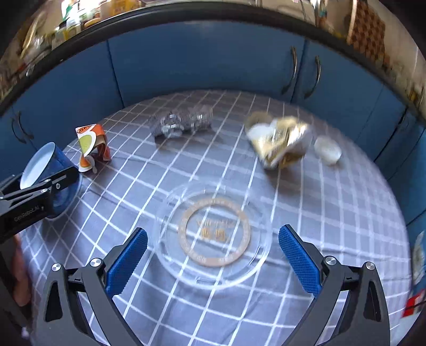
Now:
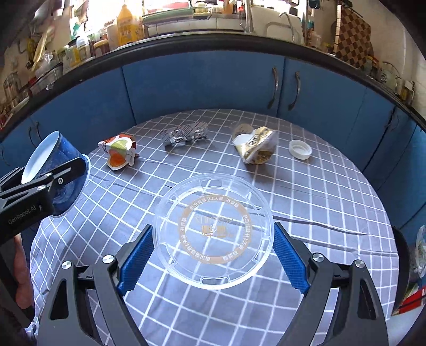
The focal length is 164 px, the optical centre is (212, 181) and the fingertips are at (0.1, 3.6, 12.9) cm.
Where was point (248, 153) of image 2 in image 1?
[272, 154]
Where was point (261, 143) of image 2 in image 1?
[292, 143]
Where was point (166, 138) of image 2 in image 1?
[156, 127]
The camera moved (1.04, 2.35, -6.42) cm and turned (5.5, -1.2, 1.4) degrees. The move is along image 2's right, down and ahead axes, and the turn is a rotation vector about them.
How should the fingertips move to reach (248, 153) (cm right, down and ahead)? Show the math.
Same point in image 1: (272, 154)
Lens distortion: small
With the camera's turn undone = (272, 154) rotated by (-5.5, 1.2, -1.4) degrees = (275, 168)
Parallax in x = 275 - 248 = 27 px
Pixels from centre = 275 - 212 = 63 px
Depth = (focal length × move right - pixels from centre × move ahead) / parallax = (164 × 1.04 - 63 × (-6.42)) / 27 = (170.56 - (-404.46)) / 27 = 575.02 / 27 = 21.3 cm
Right of the camera ≈ 4.8 cm
Down from the camera ≈ -3.8 cm
Offset = (right, down, depth) - fingertips = (4.8, -3.8, 21.3) - (0.1, 3.6, 12.9) = (4.7, -7.4, 8.4) cm
Between the fingers? no
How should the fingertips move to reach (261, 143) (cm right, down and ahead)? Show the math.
Same point in image 1: (292, 143)
Lens distortion: too large to triangulate
Estimated depth ≈ 19.1 cm
Right of the camera ≈ 6.0 cm
Down from the camera ≈ -4.6 cm
Offset = (right, down, depth) - fingertips = (6.0, -4.6, 19.1) - (0.1, 3.6, 12.9) = (5.9, -8.2, 6.2) cm
Between the fingers? no
